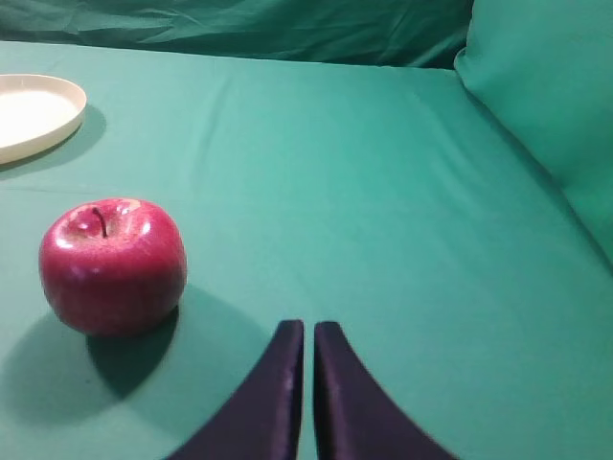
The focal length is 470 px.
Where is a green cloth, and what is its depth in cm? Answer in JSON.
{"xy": [534, 61], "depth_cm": 44.4}
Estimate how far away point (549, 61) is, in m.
0.420
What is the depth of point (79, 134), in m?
0.473
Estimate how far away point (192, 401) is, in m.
0.253
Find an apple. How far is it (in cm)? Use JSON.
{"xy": [113, 263], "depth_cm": 24.1}
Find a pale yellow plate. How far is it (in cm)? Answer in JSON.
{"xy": [41, 105], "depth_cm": 51.3}
